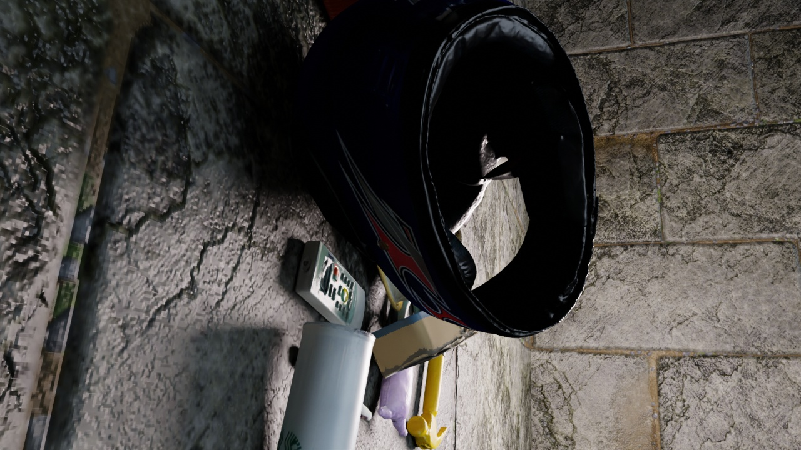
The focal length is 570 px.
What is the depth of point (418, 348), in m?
0.703
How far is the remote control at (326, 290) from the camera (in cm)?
59.8
